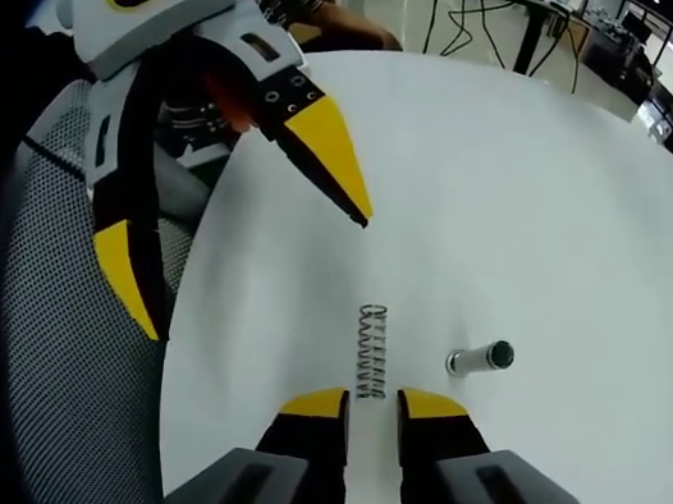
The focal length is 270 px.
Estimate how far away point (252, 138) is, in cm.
22.8
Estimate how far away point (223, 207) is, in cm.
19.6
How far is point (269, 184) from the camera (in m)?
0.202
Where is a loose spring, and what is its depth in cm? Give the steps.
Position in the image: (371, 347)
Edges: (370, 398), (371, 304)
Apparent size = √((371 - 370)² + (398 - 304)²) = 94 px
Real size ≈ 5.5 cm
Depth = focal length · real size / apparent size = 270 · 5.5 / 94 = 15.8 cm
